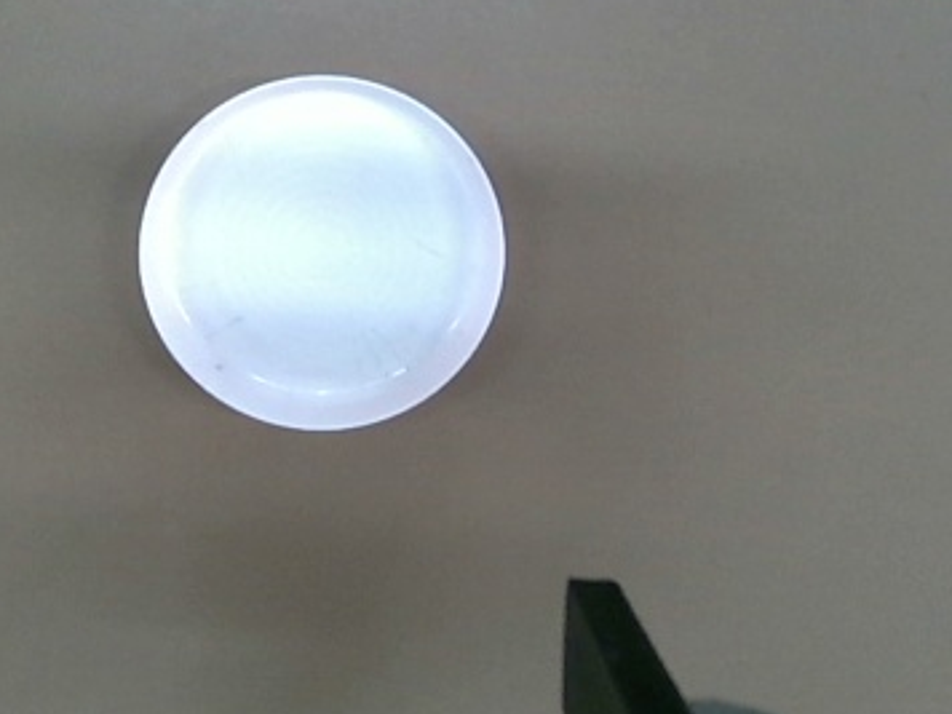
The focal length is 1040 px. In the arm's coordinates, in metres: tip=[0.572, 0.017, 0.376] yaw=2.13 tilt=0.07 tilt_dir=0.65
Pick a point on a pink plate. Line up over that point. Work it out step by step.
Pink plate: at (324, 252)
Where the gripper would land: (305, 204)
Offset right in the image ≈ 0.010 m
Offset up in the image ≈ -0.026 m
Image right, in the arm's axes = (cos(yaw), sin(yaw)) = (cos(2.13), sin(2.13)) = (-0.531, 0.848)
Image up, in the arm's axes = (-sin(yaw), cos(yaw)) = (-0.848, -0.531)
Move = offset right × image right + offset up × image up = 0.010 × (-0.531, 0.848) + (-0.026) × (-0.848, -0.531) = (0.017, 0.022) m
New position = tip + move = (0.572, 0.017) + (0.017, 0.022) = (0.589, 0.039) m
Length of the move = √(0.017² + 0.022²) = 0.028 m
Already lined up (within 0.02 m)? 0.028 ≥ 0.02, so no
